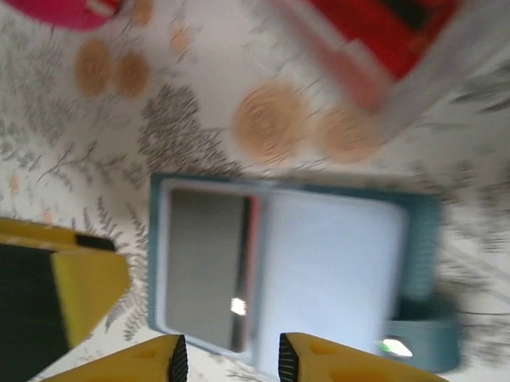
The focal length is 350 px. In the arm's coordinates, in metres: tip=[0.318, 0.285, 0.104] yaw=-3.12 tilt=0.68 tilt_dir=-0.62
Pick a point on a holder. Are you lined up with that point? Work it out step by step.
Holder: pixel (344, 261)
Going straight down, the gripper lands at: (324, 285)
Offset right in the picture ≈ 0.008 m
Offset up in the picture ≈ 0.012 m
Picture right, in the arm's axes = (cos(yaw), sin(yaw)) = (cos(-3.12), sin(-3.12)) = (-1.000, -0.022)
Picture up, in the arm's axes = (-sin(yaw), cos(yaw)) = (0.022, -1.000)
Move = offset right * picture right + offset up * picture up = 0.008 * (-1.000, -0.022) + 0.012 * (0.022, -1.000) = (-0.008, -0.012) m
Target = tip + move = (0.318, 0.285) + (-0.008, -0.012) = (0.310, 0.273) m
Distance to move = sqrt((-0.008)^2 + (-0.012)^2) = 0.014 m
Lined up (within 0.02 m)? 0.014 < 0.02, so yes
